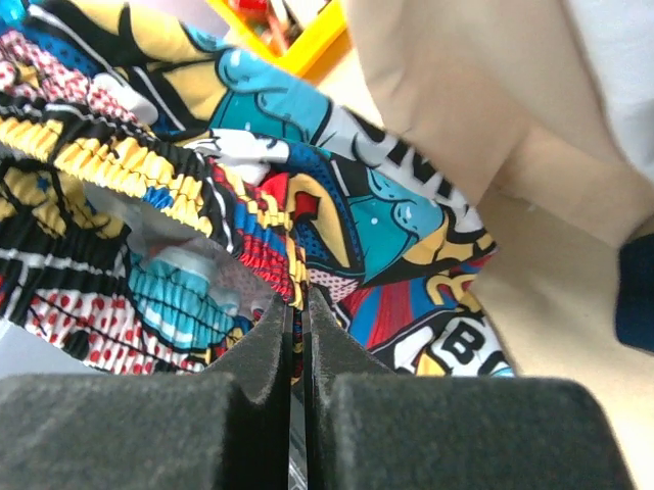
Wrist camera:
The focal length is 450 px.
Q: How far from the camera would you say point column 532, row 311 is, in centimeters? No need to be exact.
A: 33cm.
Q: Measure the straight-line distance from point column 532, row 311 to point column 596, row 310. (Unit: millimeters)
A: 40mm.
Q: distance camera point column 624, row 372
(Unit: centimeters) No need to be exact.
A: 30cm.
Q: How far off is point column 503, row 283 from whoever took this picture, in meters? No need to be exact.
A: 0.35m.
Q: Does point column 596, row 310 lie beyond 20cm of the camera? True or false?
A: True.
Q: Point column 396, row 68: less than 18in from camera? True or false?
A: True.
